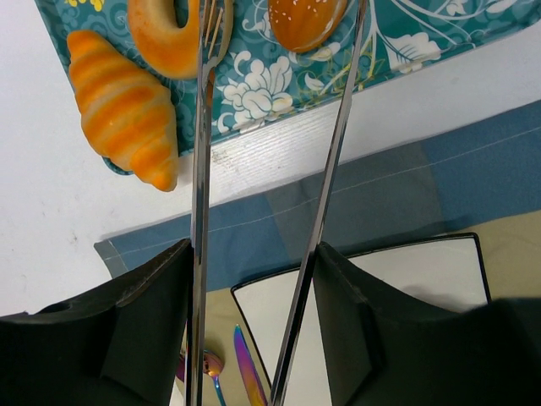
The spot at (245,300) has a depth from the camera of 12.2 inches.
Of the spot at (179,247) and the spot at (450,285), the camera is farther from the spot at (450,285).
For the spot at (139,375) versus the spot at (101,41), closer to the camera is the spot at (139,375).
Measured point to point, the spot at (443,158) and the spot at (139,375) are 10.3 inches apart.
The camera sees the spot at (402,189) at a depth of 10.8 inches.
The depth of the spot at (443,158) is 10.3 inches.
